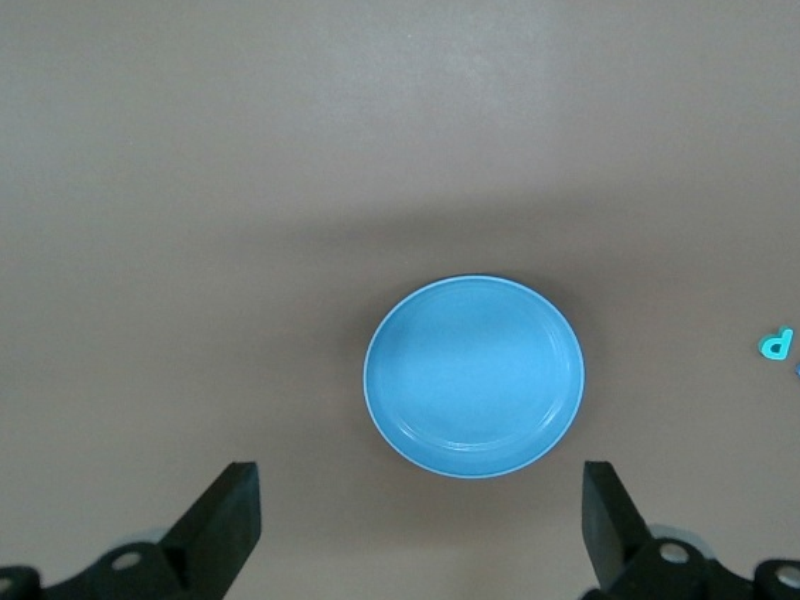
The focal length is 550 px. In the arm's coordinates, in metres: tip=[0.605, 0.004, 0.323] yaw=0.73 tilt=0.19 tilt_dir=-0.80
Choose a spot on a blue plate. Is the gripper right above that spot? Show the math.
Blue plate: at (476, 372)
Where the gripper would land: (442, 235)
Gap right in the picture ≈ 0.029 m
Gap up in the picture ≈ -0.129 m
Picture right, in the arm's axes = (cos(yaw), sin(yaw)) = (cos(0.73), sin(0.73)) = (0.745, 0.667)
Picture up, in the arm's axes = (-sin(yaw), cos(yaw)) = (-0.667, 0.745)
Move = gap right * picture right + gap up * picture up = 0.029 * (0.745, 0.667) + (-0.129) * (-0.667, 0.745) = (0.108, -0.077) m
Target = tip + move = (0.605, 0.004) + (0.108, -0.077) = (0.713, -0.073) m
Length of the move = sqrt(0.108^2 + (-0.077)^2) = 0.133 m
Lined up (within 0.02 m)? 0.133 >= 0.02, so no
